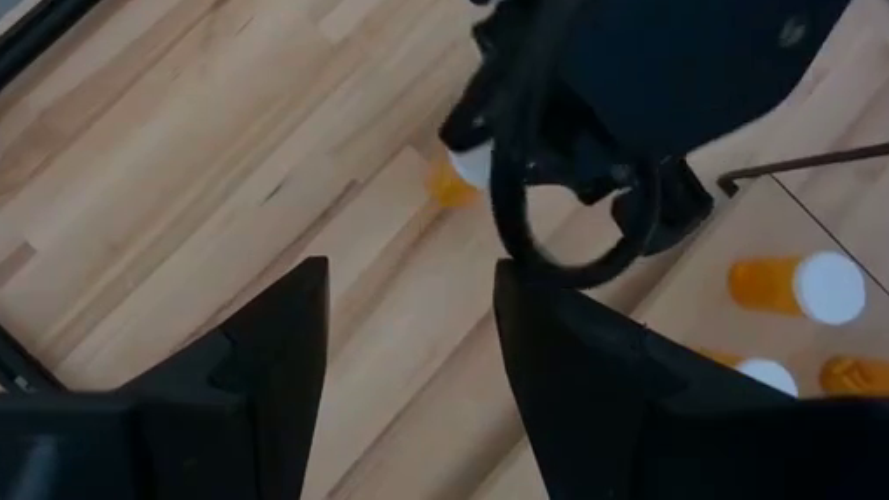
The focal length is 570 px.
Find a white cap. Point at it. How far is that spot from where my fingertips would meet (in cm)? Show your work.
Where the fingertips would meet: at (421, 289), depth ≈ 11.0 cm
White cap: at (828, 273), depth ≈ 35.7 cm
Ahead = object depth − fingertip depth = 35.7 − 11.0 = 24.7 cm
Right of the fingertips ≈ 28.4 cm
Down from the fingertips ≈ 3.4 cm
Distance = √(ahead² + right² + down²) = √(24.7² + 28.4² + 3.4²) = 37.8 cm
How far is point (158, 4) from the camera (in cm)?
44.3
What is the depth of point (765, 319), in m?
0.42
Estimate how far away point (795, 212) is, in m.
0.43
